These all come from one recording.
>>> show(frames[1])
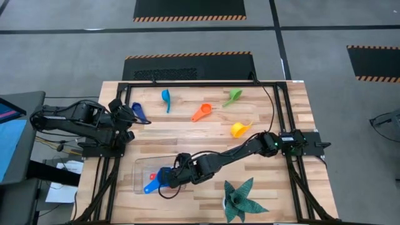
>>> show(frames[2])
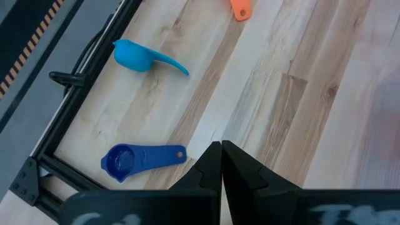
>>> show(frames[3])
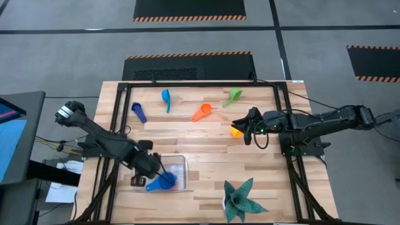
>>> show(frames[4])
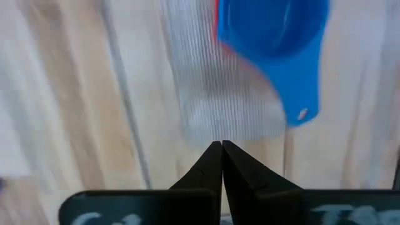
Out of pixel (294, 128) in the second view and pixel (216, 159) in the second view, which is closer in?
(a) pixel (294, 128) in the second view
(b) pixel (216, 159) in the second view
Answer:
(b)
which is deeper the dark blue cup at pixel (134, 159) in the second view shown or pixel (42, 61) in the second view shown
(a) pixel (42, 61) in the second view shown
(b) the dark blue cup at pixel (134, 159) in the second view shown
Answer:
(a)
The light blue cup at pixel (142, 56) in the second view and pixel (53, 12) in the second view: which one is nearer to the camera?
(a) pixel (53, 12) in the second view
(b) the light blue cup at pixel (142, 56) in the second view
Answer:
(b)
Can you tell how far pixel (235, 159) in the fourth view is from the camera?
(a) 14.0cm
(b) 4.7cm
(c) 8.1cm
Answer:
(c)
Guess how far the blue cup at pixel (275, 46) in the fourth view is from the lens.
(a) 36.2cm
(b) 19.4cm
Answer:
(b)
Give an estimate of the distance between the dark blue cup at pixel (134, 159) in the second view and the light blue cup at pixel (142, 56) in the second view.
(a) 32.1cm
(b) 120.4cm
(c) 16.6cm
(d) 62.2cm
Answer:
(c)
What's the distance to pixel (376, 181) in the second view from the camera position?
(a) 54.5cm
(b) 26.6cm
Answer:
(b)
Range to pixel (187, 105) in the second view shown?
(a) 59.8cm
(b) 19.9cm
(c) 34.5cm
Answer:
(c)
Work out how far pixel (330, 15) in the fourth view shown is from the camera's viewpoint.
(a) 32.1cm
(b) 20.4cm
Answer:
(b)
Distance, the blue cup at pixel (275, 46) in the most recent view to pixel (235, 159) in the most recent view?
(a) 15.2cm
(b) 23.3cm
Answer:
(a)
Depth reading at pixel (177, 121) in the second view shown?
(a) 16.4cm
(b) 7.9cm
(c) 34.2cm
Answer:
(c)
